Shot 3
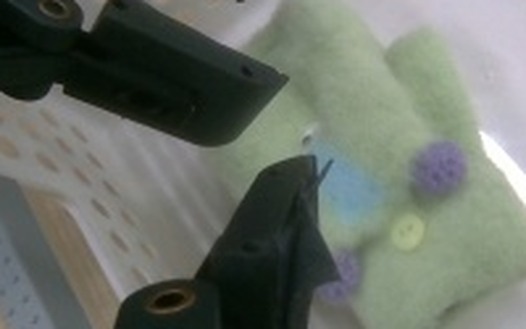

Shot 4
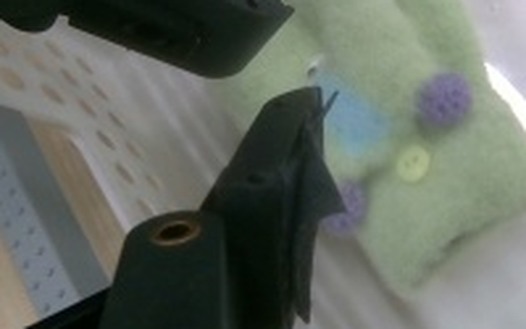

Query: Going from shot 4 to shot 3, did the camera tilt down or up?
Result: Up
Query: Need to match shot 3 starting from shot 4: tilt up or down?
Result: Up
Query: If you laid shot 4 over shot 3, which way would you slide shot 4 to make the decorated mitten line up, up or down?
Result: Down
